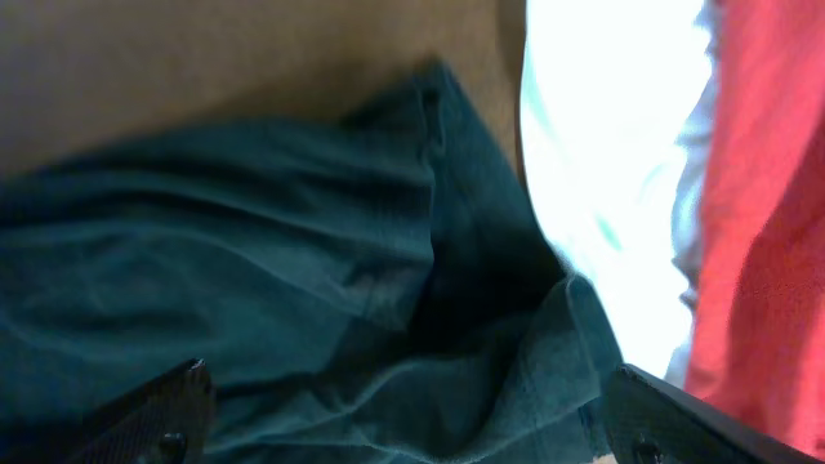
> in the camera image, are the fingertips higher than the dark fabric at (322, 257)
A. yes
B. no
B
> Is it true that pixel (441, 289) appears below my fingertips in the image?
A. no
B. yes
A
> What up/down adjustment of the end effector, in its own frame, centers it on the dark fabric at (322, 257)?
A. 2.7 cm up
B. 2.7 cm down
B
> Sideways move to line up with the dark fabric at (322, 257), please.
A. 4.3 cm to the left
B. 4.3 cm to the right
A
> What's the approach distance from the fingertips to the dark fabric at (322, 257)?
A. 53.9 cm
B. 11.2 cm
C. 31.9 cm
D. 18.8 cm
B
